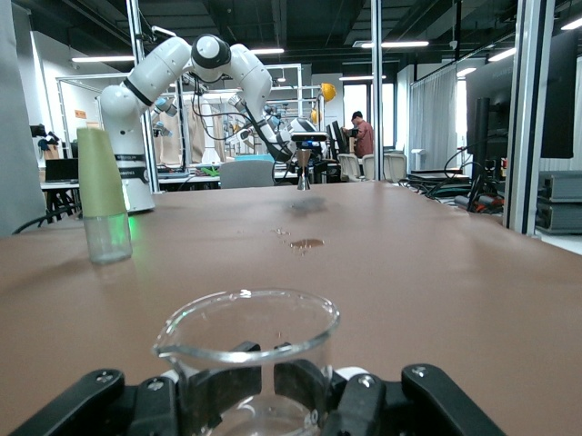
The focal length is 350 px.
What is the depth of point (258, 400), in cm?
10.5
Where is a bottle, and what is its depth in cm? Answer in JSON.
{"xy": [105, 222], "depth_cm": 61.1}
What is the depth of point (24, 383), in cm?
29.5
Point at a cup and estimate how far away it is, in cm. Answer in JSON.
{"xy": [235, 394], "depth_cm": 10.4}
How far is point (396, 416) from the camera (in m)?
0.097
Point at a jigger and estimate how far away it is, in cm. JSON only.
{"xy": [304, 154], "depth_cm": 96.3}
